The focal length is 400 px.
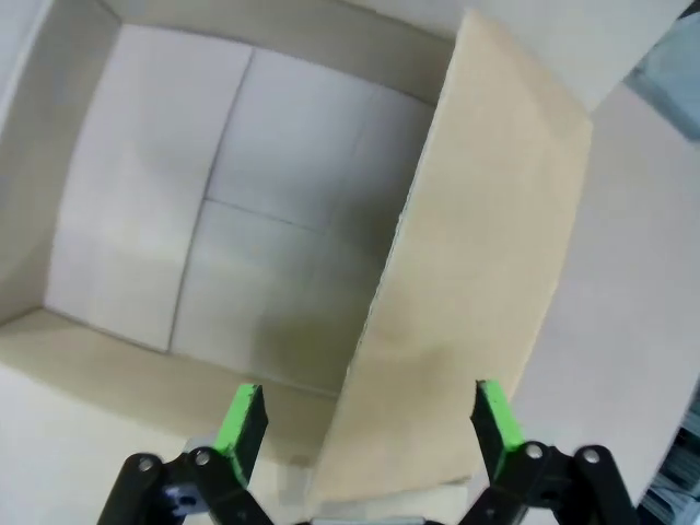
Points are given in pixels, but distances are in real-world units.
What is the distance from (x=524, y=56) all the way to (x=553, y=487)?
21.1 cm

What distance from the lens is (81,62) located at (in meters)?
0.24

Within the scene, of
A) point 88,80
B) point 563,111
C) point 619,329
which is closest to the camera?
point 563,111

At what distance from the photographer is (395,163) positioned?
0.965 feet

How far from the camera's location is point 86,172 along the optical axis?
10.26 inches

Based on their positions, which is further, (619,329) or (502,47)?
(619,329)

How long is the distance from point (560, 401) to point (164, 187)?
0.41 metres

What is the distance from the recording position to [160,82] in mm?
260

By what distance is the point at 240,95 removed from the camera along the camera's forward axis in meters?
0.27

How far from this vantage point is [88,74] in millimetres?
247

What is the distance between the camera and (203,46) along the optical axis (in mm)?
260

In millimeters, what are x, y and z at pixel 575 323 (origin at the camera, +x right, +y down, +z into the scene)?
(220, 50, 341)

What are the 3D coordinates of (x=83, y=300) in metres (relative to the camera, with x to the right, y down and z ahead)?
(-0.220, 0.023, 0.273)

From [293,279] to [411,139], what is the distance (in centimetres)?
14.1

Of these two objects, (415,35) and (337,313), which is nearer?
(415,35)

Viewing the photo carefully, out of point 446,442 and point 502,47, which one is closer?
point 502,47

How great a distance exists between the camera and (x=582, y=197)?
326 millimetres

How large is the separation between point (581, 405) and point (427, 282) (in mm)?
304

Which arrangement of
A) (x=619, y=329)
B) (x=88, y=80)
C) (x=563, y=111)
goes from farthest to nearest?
1. (x=619, y=329)
2. (x=88, y=80)
3. (x=563, y=111)

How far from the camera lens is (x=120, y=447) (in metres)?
0.18

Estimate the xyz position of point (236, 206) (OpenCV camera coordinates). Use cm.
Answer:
(-8.4, -4.9, 28.1)

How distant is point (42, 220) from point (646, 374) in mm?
649

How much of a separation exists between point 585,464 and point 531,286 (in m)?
0.15
